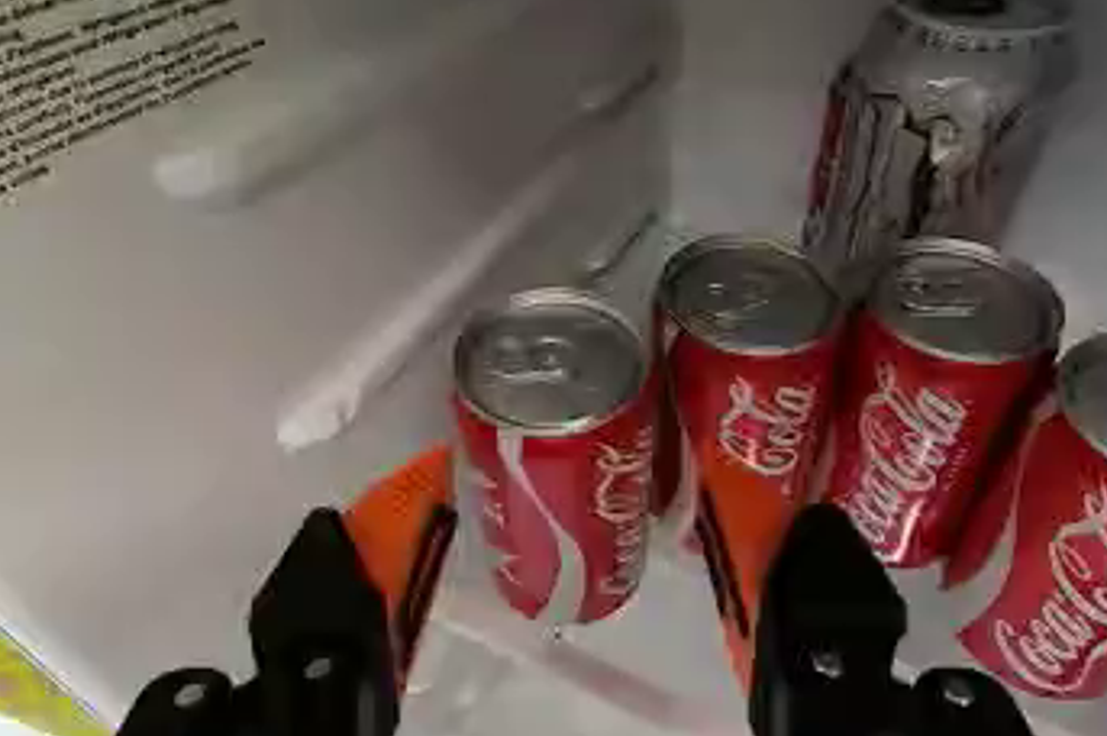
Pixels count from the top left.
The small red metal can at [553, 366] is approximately 0.050 m in width.
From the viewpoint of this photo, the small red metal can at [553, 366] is 0.206 m away.
